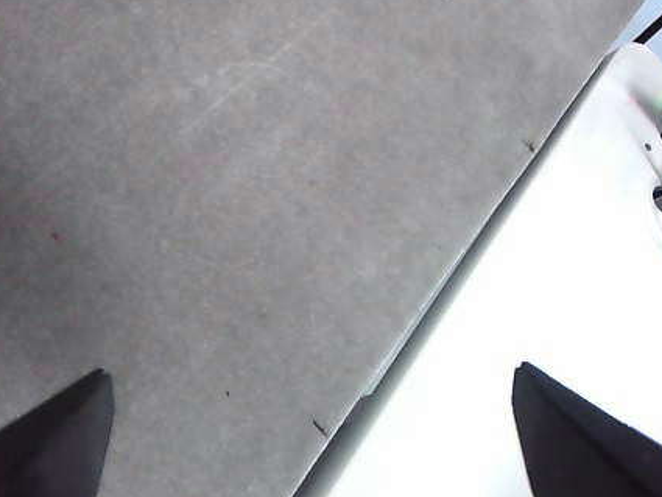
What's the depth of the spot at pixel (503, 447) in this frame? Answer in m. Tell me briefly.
It's roughly 0.363 meters from the lens.
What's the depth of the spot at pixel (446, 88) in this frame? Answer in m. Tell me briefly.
It's roughly 0.410 meters from the lens.
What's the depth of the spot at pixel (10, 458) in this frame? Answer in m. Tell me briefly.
It's roughly 0.091 meters from the lens.
